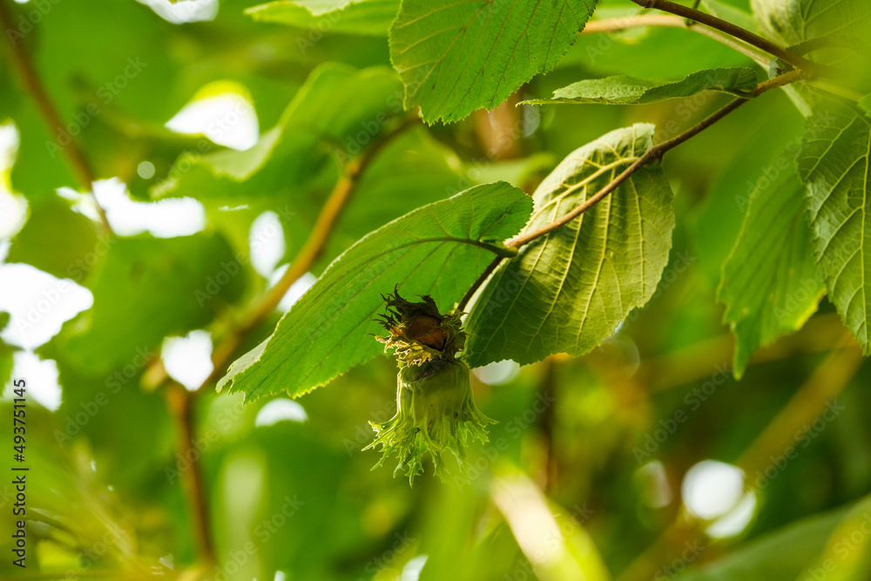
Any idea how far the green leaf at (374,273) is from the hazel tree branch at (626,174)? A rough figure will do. 73mm
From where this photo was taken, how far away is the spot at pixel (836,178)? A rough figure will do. 266mm
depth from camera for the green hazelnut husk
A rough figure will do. 265mm
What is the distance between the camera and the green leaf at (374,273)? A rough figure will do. 267mm
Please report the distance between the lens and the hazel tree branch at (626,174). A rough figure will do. 265mm
